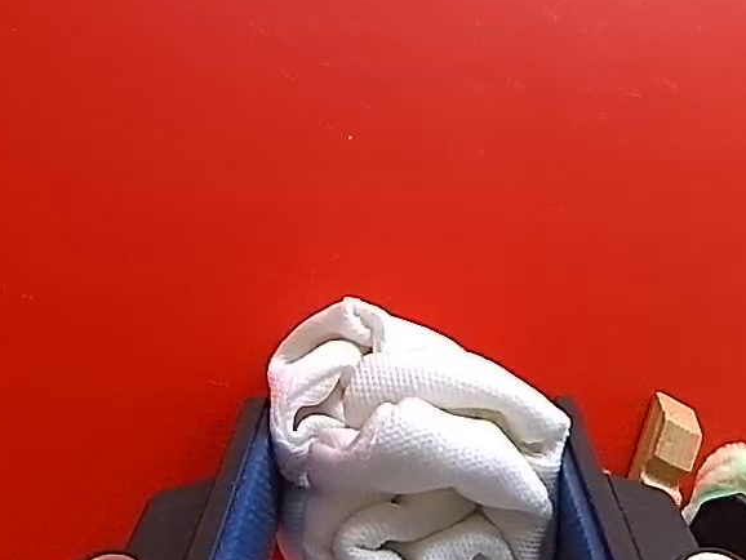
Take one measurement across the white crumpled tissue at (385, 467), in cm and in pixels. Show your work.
True size ≈ 3.7 cm
Endpoints: (277, 463), (558, 474)
Apparent size = √((558 − 277)² + (474 − 463)²) = 281 px
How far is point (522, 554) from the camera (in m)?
0.094
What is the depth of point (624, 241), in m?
0.166
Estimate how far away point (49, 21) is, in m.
0.126
